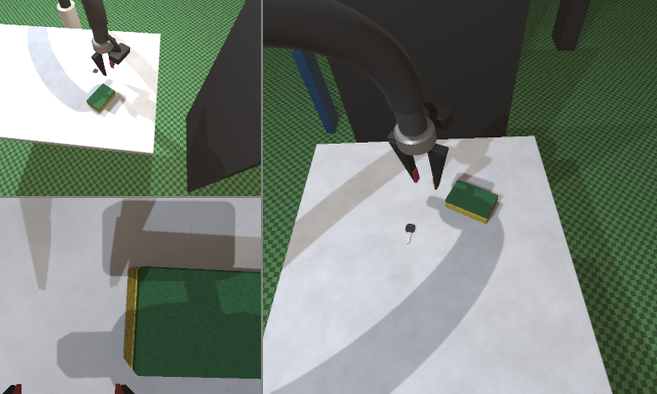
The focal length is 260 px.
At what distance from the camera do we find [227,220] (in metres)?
0.197

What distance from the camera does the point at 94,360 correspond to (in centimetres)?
18.0

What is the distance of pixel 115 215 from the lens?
0.175 m

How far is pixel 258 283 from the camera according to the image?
0.572 ft

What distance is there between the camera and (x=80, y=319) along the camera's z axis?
17.5 centimetres
